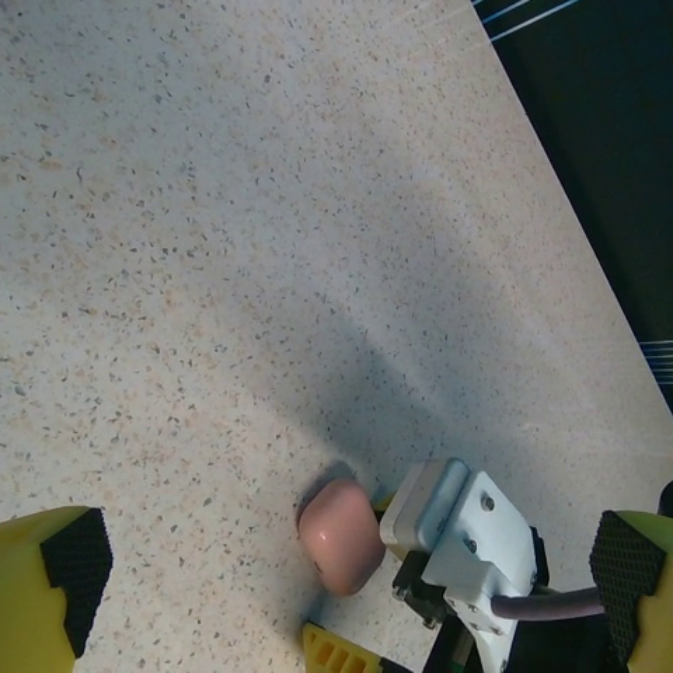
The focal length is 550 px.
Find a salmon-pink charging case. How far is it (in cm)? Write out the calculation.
Position in the image: (344, 546)
Edges: (320, 490), (365, 581)
Span in the image = √((365 - 320)² + (581 - 490)²) = 102 px
Physical span ≈ 5.7 cm
Distance from the camera = focal length × physical span / span in the image = 550 × 5.7 / 102 = 30.7 cm
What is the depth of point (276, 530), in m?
0.28
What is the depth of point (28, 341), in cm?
20.0
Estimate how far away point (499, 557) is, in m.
0.22
